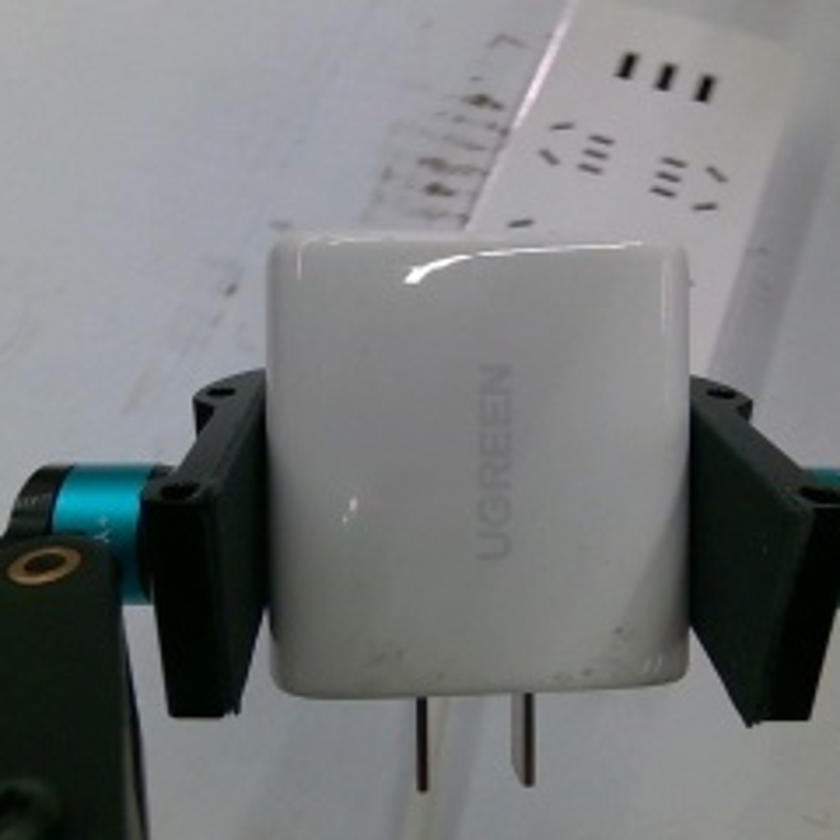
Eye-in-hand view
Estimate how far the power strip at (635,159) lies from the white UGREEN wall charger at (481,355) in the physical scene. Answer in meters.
It comes to 0.200 metres.

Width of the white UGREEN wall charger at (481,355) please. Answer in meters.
I'd put it at 0.048 metres.

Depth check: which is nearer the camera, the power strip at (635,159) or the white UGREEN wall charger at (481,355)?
The white UGREEN wall charger is the nearer one.

